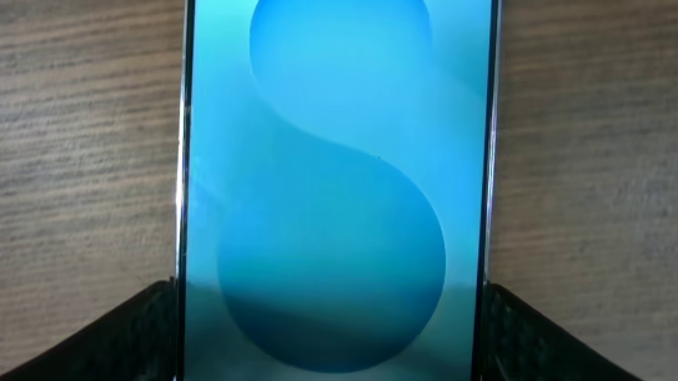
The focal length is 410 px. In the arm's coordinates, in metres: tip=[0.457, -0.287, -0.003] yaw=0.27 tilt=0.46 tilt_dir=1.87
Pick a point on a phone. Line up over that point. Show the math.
Phone: at (339, 109)
Where the gripper would land: (326, 304)
Gap right in the picture ≈ 0.002 m
Gap up in the picture ≈ 0.045 m
Picture right, in the arm's axes = (cos(yaw), sin(yaw)) = (cos(0.27), sin(0.27)) = (0.964, 0.267)
Picture up, in the arm's axes = (-sin(yaw), cos(yaw)) = (-0.267, 0.964)
Move = gap right · picture right + gap up · picture up = 0.002 · (0.964, 0.267) + 0.045 · (-0.267, 0.964) = (-0.010, 0.044) m
Goal = tip + move = (0.457, -0.287) + (-0.010, 0.044) = (0.447, -0.243) m
Length of the move = √((-0.010)² + 0.044²) = 0.045 m
Already lined up (within 0.02 m)? 0.045 ≥ 0.02, so no
